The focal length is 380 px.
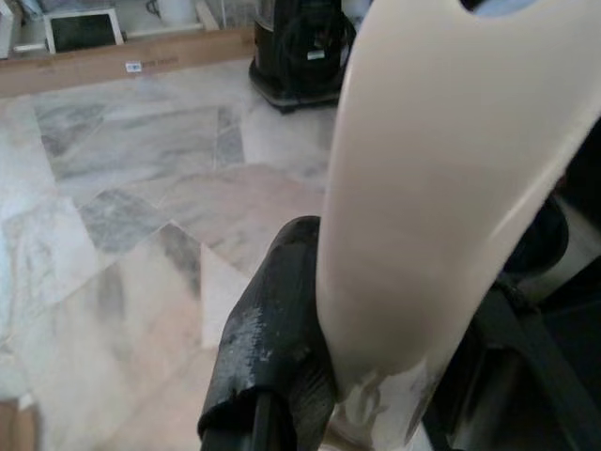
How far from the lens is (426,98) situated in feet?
0.203

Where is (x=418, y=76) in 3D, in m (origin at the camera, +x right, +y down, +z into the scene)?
(0.019, -0.023, 0.061)

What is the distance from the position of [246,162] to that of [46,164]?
54.5 centimetres

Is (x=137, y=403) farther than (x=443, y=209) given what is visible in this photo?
Yes

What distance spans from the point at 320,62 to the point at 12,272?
0.921 metres

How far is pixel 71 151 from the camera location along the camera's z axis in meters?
1.070

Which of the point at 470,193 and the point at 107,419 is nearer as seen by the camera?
the point at 470,193

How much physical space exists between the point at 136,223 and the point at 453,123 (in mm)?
970

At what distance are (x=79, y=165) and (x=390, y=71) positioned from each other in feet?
3.818

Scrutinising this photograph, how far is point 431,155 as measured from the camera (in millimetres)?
65

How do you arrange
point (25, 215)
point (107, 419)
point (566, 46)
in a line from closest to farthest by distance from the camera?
point (566, 46) < point (107, 419) < point (25, 215)

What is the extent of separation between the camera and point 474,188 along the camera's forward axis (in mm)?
65

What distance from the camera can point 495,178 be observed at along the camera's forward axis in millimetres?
63

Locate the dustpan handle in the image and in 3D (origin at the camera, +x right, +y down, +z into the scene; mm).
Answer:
(441, 188), at (24, -6, 66)

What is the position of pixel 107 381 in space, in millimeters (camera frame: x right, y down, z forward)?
(-367, 305, 717)

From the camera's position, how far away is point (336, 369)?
0.067 meters

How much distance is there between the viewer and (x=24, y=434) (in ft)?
2.149

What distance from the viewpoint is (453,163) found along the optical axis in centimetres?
6.4
